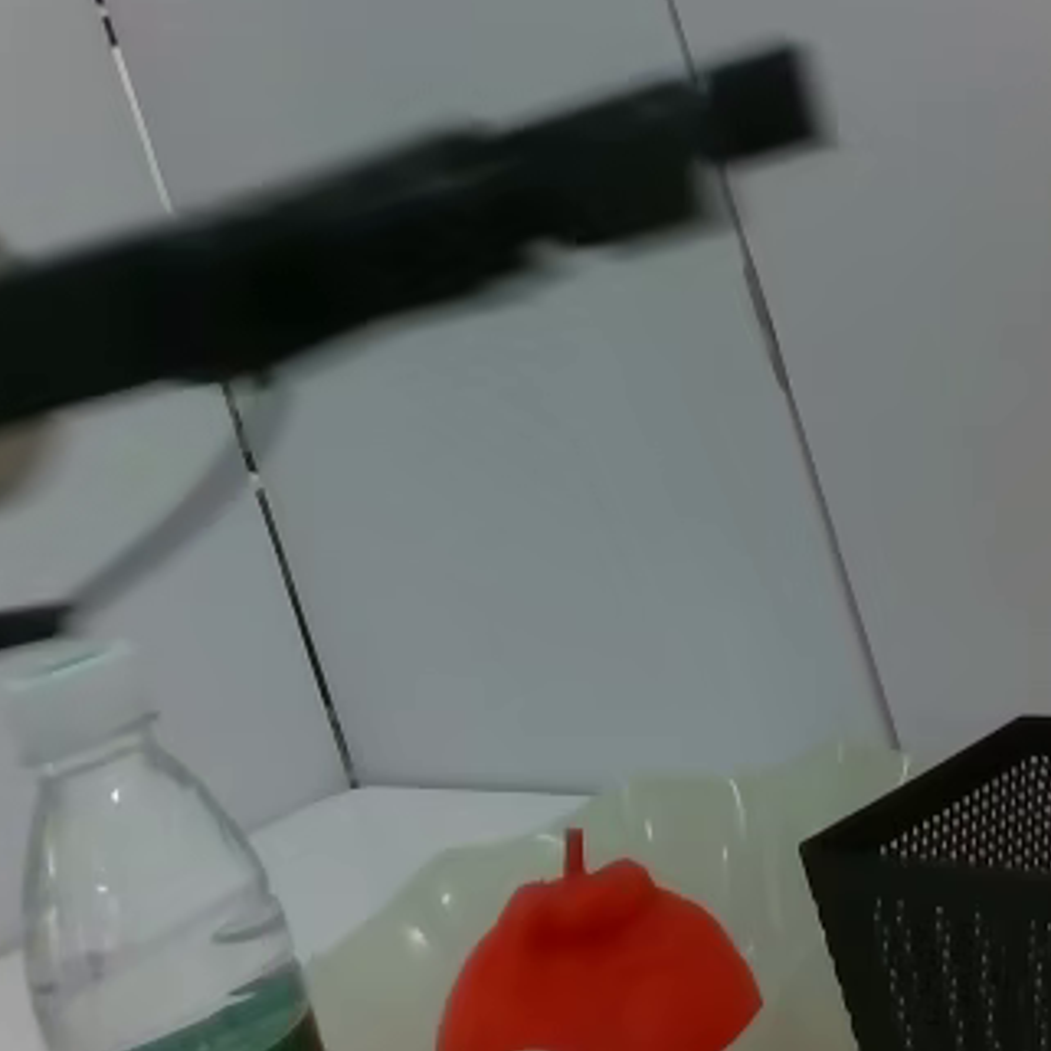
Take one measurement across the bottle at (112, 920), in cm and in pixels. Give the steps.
Physical span ≈ 5.4 cm
Edge pixels: (29, 946), (263, 874)
Span in the image = √((263 - 29)² + (946 - 874)²) = 245 px
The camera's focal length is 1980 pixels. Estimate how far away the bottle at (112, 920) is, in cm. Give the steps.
Distance = focal length · physical span / span in the image = 1980 · 5.4 / 245 = 43.6 cm
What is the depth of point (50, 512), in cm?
96.8
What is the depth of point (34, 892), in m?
0.461
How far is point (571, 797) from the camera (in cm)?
89.1
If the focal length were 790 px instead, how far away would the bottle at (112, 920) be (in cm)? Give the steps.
Distance = focal length · physical span / span in the image = 790 · 5.4 / 245 = 17.4 cm
